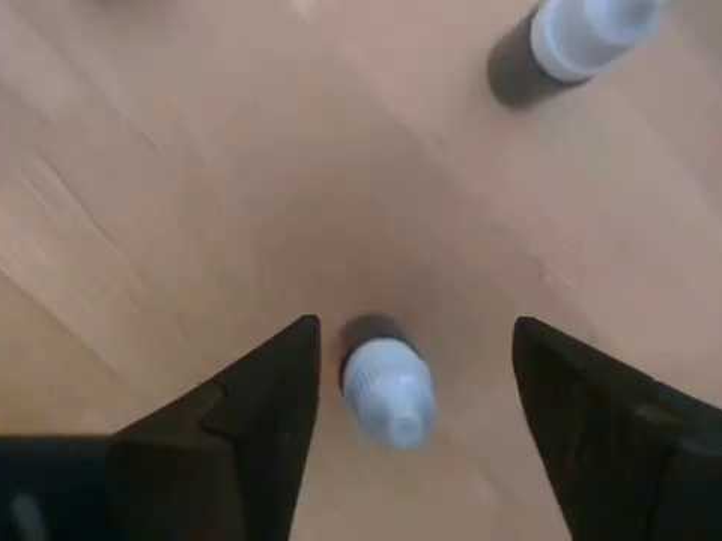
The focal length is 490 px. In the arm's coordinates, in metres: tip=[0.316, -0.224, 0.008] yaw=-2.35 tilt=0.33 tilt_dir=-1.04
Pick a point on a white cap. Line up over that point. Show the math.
White cap: at (388, 385)
Going straight down, the gripper lands at: (415, 353)
Gap right in the image ≈ -0.009 m
Gap up in the image ≈ -0.002 m
Image right, in the arm's axes = (cos(yaw), sin(yaw)) = (cos(-2.35), sin(-2.35)) = (-0.703, -0.711)
Image up, in the arm's axes = (-sin(yaw), cos(yaw)) = (0.711, -0.703)
Move = gap right * image right + gap up * image up = -0.009 * (-0.703, -0.711) + (-0.002) * (0.711, -0.703) = (0.005, 0.008) m
Goal = tip + move = (0.316, -0.224) + (0.005, 0.008) = (0.321, -0.216) m
Length of the move = sqrt(0.005^2 + 0.008^2) = 0.009 m
Lined up already (within 0.02 m)? 0.009 < 0.02, so yes
